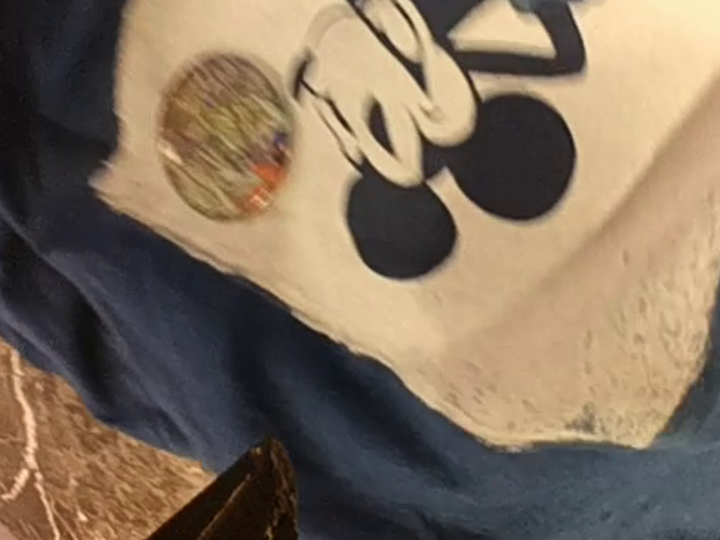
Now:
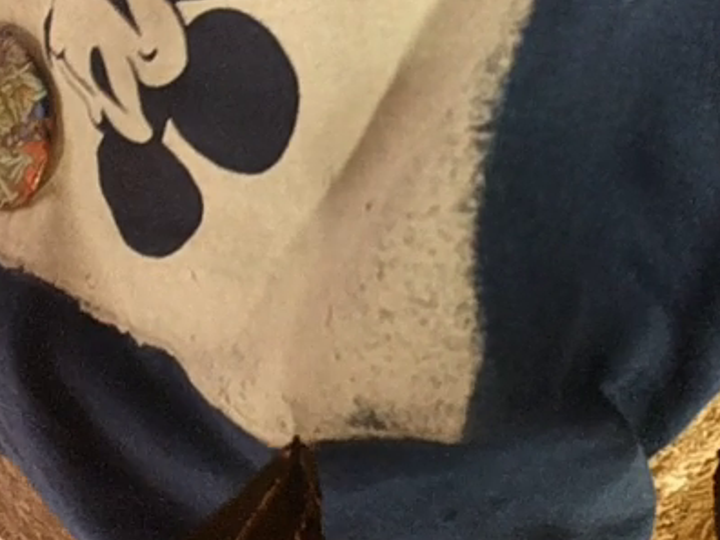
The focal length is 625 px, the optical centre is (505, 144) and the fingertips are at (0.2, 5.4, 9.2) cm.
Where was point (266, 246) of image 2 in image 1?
[515, 281]
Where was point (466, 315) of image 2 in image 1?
[698, 343]
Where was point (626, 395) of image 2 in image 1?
out of view
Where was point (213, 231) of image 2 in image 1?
[465, 265]
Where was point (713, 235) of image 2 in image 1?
out of view
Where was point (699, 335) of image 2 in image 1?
out of view
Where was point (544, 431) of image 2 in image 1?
[703, 445]
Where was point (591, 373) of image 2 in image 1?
out of view
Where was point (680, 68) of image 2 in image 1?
out of view
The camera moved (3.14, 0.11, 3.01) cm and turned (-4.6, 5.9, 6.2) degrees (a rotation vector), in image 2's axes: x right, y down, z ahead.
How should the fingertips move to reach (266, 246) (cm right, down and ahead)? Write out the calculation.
Same point in image 1: (515, 281)
Lens distortion: large, but it has little effect on this depth
Corrected for the turn = (515, 281) rotated by (4.6, -5.9, -6.2) degrees = (463, 231)
Disparity in x = 463 - 266 = 197 px
Pixels from centre = 463 - 505 = -42 px
Depth = (focal length × move right - pixels from centre × move ahead) / disparity = (625 × 3.14 - (-42) × 3.01) / 197 = (1962.5 - (-126.42)) / 197 = 2088.92 / 197 = 10.6 cm
Right of the camera ≈ -4.3 cm
Down from the camera ≈ 1.8 cm
Offset = (right, down, depth) - fingertips = (-4.3, 1.8, 10.6) - (0.2, 5.4, 9.2) = (-4.5, -3.6, 1.4) cm
Between the fingers? no
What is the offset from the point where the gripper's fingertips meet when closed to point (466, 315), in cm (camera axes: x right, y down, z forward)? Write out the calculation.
Same point in image 1: (698, 343)
Lens distortion: too large to triangulate
Depth ≈ 9.9 cm
Right of the camera = (x - centre x) × depth / focal length = (466 - 505) × 9.9 / 625 = -0.6 cm
Down from the camera = (y - centre y) × depth / focal length = (315 - 144) × 9.9 / 625 = 2.7 cm
Offset = (right, down, depth) - fingertips = (-0.6, 2.7, 9.9) - (0.2, 5.4, 9.2) = (-0.8, -2.7, 0.7) cm
Between the fingers? no
